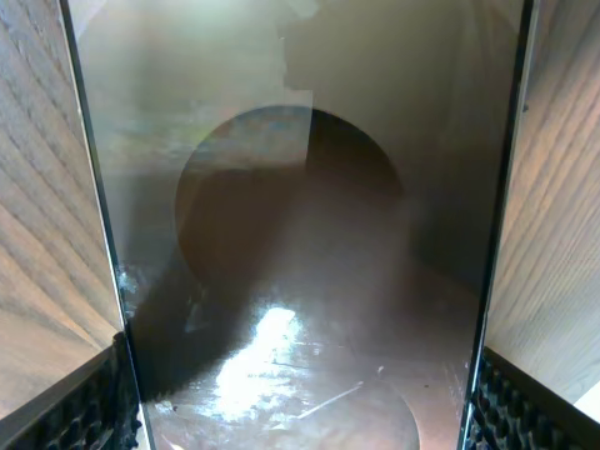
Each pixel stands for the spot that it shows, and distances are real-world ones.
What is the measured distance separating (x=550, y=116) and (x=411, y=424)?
136mm

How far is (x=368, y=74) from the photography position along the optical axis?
0.071 metres

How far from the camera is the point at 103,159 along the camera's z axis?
0.080 meters

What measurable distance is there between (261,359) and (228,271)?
0.074 feet

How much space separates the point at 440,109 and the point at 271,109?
3.0cm

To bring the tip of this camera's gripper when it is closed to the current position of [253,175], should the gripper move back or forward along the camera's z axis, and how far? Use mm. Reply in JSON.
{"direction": "back", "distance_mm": 17}

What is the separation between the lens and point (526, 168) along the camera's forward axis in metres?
0.181

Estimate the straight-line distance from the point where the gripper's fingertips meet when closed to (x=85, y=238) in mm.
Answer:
90

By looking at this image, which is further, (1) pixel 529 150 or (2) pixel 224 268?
(1) pixel 529 150

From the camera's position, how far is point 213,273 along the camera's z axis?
0.086 meters

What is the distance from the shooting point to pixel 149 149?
0.078 m

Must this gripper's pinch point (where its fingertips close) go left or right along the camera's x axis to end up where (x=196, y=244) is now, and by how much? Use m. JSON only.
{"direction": "left", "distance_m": 0.023}

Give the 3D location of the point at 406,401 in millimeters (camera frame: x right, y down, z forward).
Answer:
(25, 41, 92)

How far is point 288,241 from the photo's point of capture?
0.270 ft

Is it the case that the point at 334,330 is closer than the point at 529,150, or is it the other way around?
the point at 334,330

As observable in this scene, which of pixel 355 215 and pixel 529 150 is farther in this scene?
pixel 529 150

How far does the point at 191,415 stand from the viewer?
0.322ft

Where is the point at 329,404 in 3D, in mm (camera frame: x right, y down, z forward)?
(7, 42, 95)

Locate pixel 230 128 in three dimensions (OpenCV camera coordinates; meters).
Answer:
(-0.013, -0.018, 0.076)

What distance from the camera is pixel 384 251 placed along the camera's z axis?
0.081 m

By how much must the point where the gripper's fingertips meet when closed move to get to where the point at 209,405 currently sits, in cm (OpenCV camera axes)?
(-2.4, 0.9, 0.2)

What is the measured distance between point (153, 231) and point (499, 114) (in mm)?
70

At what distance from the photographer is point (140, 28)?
0.071 m

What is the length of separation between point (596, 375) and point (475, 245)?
2.574 feet
